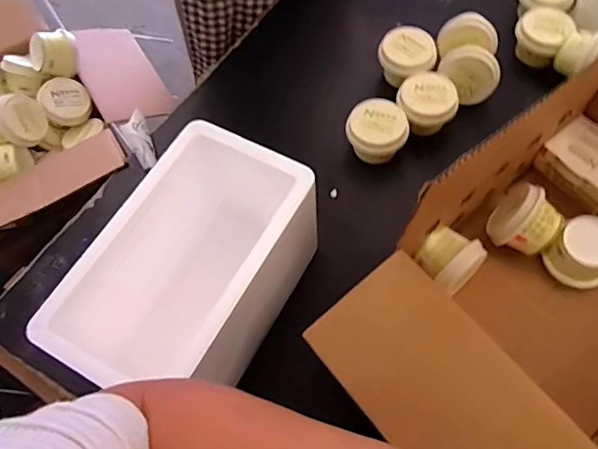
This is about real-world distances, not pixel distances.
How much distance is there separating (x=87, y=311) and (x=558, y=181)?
61.5 centimetres

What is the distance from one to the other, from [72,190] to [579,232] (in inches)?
27.06

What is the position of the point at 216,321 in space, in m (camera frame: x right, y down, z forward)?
(-0.075, 0.089, 0.466)

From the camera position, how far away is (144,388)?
13.59 inches

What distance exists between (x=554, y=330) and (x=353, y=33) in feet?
2.571

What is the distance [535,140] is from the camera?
625 mm

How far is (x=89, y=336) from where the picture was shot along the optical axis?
55.3 cm

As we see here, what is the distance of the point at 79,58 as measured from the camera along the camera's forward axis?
935 mm

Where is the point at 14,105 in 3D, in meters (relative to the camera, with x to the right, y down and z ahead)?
(-0.461, -0.193, 0.830)

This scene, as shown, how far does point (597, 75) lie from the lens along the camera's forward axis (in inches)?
23.14

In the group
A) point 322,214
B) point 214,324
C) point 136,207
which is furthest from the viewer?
point 322,214

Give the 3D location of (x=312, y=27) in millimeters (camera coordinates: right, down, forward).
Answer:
(31, -444, 1142)

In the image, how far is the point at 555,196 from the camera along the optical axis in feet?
2.281

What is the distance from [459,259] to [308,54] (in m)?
0.777

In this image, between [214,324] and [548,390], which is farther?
[548,390]

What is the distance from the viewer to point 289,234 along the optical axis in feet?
1.710

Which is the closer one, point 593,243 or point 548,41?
point 593,243

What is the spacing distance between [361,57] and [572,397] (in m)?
0.838

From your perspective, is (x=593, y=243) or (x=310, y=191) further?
(x=593, y=243)

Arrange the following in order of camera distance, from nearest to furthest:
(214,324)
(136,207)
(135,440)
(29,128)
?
(135,440), (214,324), (136,207), (29,128)

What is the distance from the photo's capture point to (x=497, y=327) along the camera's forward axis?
62.3cm

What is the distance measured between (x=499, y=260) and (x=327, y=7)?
719 millimetres

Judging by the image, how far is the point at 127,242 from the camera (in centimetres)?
53.2
